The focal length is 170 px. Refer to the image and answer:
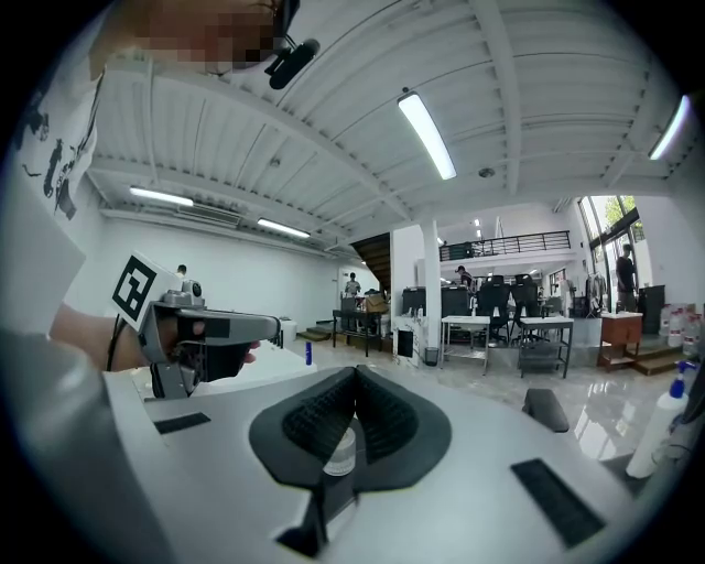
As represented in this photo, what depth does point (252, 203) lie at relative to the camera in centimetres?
271.9

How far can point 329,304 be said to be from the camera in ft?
20.113

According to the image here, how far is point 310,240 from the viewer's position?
525.1 cm

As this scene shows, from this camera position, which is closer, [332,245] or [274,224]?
[274,224]

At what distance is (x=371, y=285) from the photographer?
655.4cm

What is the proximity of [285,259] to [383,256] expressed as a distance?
3.048 m

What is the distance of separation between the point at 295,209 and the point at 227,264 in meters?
2.464

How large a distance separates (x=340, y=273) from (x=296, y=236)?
6.762 ft

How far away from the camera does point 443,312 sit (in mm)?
3077

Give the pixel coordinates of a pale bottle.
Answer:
(339, 452)

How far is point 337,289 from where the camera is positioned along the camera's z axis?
20.859ft

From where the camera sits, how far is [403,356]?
2.752m

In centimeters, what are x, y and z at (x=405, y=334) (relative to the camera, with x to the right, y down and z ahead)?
(86.1, 87.7, 272.4)

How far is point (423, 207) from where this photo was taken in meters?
3.184

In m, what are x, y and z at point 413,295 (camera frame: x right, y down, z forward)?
(1.225, 0.268, 3.407)

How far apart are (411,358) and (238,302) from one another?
4.456 m

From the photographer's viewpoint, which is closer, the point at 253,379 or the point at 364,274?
the point at 253,379
